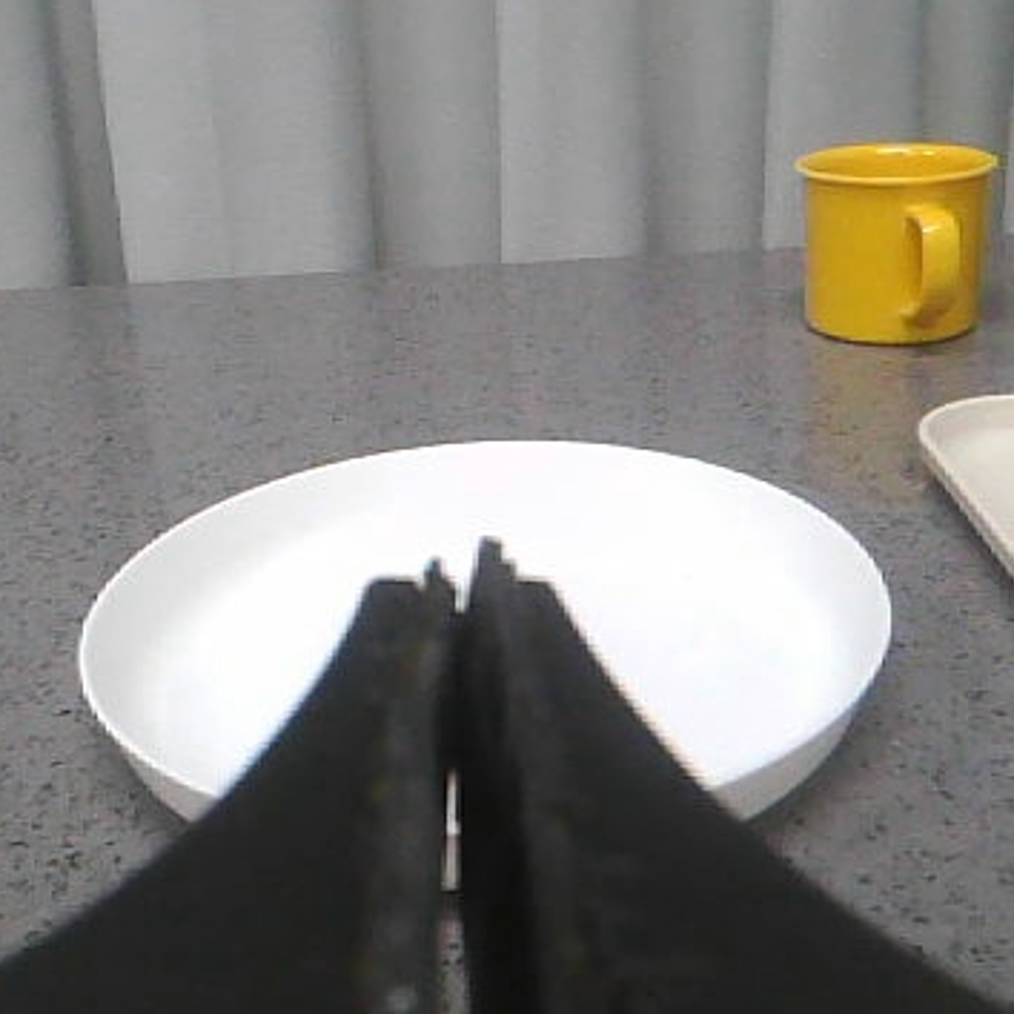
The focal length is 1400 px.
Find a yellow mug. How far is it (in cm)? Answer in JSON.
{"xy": [895, 207], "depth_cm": 52.8}
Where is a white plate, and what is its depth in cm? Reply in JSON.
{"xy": [723, 597], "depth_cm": 35.8}
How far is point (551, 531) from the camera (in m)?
0.400
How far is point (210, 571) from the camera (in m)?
0.370
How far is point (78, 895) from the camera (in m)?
0.265
